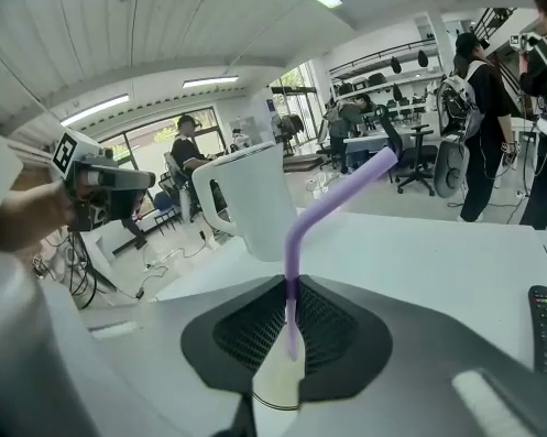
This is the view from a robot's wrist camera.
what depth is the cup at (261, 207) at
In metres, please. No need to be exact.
approximately 0.33 metres

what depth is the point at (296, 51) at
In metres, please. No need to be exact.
approximately 2.64 metres

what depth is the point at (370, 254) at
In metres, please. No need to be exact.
approximately 0.30 metres

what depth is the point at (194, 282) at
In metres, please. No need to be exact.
approximately 0.41 metres

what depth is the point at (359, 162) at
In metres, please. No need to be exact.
approximately 2.30 metres

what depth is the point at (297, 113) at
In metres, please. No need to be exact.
approximately 4.69 metres

